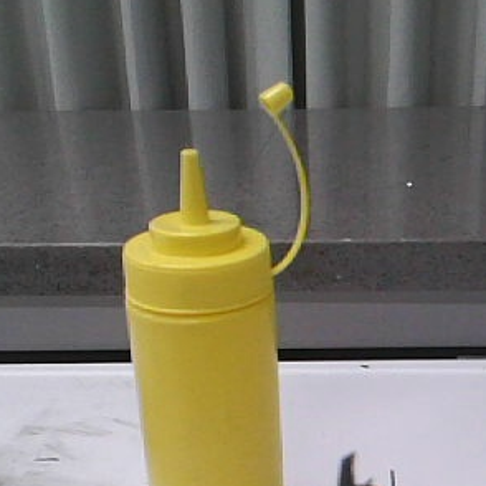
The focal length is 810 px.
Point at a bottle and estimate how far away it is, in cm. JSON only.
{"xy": [204, 427], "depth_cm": 34.0}
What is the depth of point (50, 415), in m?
0.542
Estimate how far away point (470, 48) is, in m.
1.120
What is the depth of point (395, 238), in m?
0.574
